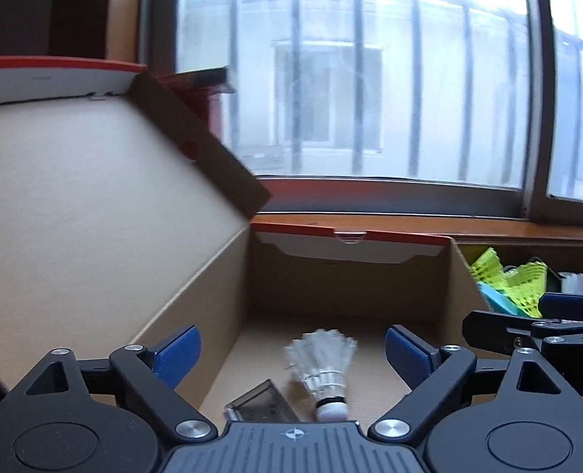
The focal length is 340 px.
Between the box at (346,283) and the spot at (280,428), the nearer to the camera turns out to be the spot at (280,428).
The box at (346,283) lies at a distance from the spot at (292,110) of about 367 millimeters.
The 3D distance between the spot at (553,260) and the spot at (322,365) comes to 438 millimeters.
